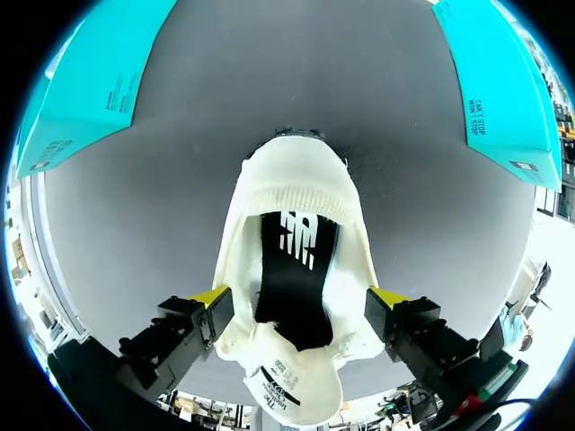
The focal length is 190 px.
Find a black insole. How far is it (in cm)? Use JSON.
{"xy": [298, 240], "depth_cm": 14.3}
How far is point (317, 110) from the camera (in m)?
0.152
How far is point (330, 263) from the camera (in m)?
0.144
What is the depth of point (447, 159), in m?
0.173
